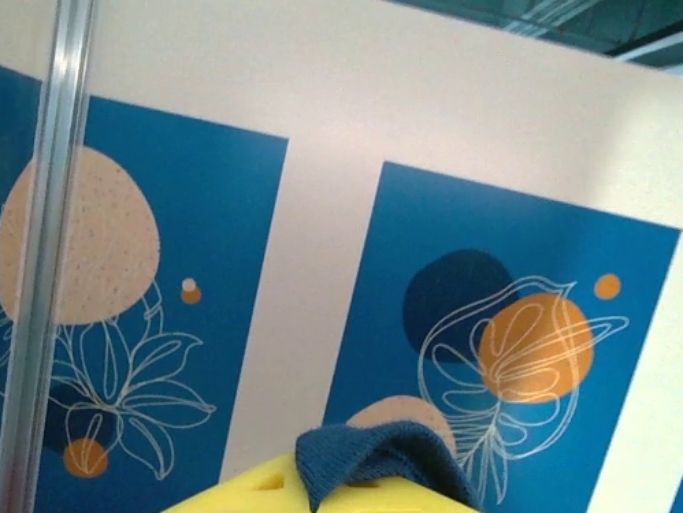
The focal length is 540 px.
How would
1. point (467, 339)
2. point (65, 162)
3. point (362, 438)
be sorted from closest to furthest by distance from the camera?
point (362, 438) < point (65, 162) < point (467, 339)

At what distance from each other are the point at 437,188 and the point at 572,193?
179 mm

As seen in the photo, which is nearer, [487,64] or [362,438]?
[362,438]

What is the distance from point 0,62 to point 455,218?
538 mm

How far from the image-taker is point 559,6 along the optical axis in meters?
3.31

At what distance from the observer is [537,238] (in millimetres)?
725

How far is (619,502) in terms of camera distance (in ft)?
2.61

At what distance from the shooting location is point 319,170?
26.90 inches

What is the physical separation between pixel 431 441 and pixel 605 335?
2.479 feet

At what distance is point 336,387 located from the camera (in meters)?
0.73

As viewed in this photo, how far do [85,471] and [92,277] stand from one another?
27.7cm

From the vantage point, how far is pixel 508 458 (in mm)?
768

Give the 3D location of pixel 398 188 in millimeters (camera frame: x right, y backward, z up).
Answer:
(72, -697, 86)

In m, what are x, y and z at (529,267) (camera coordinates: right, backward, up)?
(0.248, -0.729, -0.015)

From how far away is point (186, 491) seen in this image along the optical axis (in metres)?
0.73

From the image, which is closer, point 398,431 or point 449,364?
point 398,431

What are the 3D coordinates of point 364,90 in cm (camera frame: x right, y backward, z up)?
(2.8, -67.4, 20.3)

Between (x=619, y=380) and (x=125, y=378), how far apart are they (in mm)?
682

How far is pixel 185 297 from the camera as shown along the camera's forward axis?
0.69 m

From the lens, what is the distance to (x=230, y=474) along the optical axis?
0.73 meters

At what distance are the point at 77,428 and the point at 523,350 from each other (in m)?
0.62

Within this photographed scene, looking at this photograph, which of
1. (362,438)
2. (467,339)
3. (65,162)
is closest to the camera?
(362,438)
